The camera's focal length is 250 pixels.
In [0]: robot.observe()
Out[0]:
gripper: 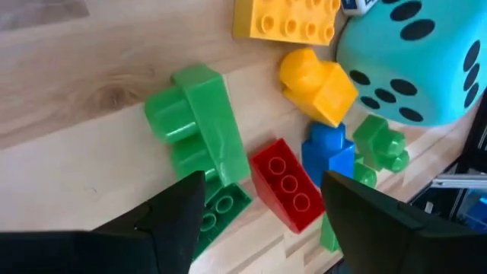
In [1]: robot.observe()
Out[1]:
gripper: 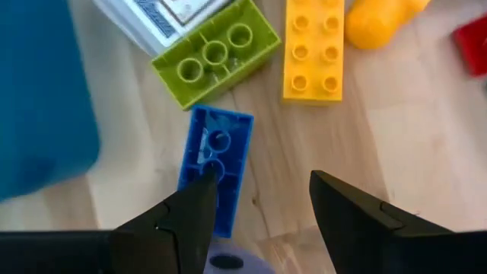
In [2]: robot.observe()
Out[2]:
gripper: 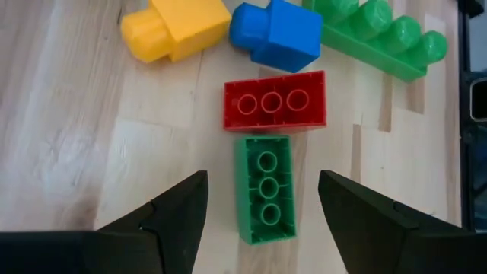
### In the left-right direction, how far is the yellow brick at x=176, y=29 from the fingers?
The arm's lateral step to align the jaws with the yellow brick at x=176, y=29 is 4.7 cm to the left.

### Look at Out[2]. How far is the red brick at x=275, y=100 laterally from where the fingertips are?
The lateral offset of the red brick at x=275, y=100 from the gripper fingertips is 0.9 cm to the right.

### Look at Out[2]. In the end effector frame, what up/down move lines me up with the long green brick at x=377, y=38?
In gripper coordinates, the vertical delta from the gripper's pointing axis to the long green brick at x=377, y=38 is 6.5 cm up.

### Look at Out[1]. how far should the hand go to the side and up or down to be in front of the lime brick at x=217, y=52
For the TCP to aim directly at the lime brick at x=217, y=52, the required in-plane correction is 2.5 cm to the left and 5.4 cm up.

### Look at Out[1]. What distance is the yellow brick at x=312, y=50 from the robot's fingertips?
Distance from the claw tips to the yellow brick at x=312, y=50 is estimated at 7.5 cm.

